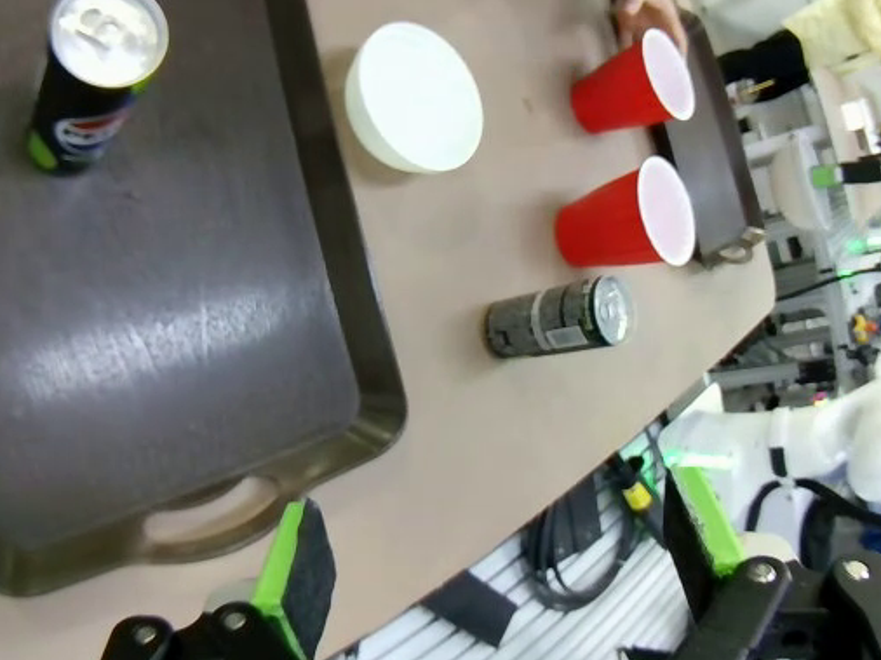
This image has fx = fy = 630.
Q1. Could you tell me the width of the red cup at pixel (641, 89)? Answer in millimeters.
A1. Around 80 mm, I'd say.

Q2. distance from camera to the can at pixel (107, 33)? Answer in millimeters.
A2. That's 216 mm.

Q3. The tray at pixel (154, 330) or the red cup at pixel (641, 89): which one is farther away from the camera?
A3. The red cup is farther.

